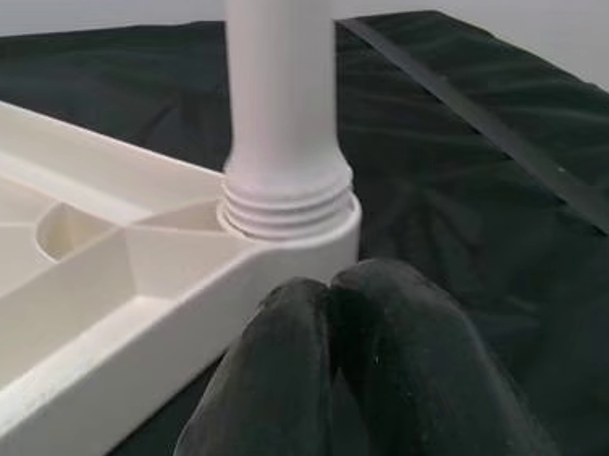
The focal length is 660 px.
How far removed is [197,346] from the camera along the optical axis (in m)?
0.184

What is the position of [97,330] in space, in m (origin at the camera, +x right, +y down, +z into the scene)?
(-0.065, 0.032, 0.200)

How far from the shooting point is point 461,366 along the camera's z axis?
0.066 metres

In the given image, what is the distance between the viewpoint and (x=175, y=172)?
0.613ft

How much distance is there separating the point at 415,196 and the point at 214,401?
232 millimetres

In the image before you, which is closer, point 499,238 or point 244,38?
point 244,38

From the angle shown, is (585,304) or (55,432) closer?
(55,432)

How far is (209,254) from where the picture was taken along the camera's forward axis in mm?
200

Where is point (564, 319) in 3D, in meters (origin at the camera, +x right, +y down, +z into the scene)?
(0.088, 0.031, 0.224)

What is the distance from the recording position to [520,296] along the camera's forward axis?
23.4 centimetres

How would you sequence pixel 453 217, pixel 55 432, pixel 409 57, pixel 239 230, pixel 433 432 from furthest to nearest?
pixel 409 57 → pixel 453 217 → pixel 239 230 → pixel 55 432 → pixel 433 432

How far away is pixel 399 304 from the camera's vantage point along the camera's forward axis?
78mm

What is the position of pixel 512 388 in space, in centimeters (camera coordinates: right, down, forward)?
(2.2, 1.7, 7.1)

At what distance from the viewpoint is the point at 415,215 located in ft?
0.908

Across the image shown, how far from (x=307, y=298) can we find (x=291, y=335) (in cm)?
1.1

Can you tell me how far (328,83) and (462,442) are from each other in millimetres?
145

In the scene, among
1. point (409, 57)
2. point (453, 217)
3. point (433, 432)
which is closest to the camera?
point (433, 432)

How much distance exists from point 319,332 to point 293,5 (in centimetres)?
11.7

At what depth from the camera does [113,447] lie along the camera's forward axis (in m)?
0.166

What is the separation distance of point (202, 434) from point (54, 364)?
0.455ft

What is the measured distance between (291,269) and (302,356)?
0.132 meters

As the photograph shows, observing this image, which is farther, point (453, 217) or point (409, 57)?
point (409, 57)

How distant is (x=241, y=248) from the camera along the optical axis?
0.649 ft
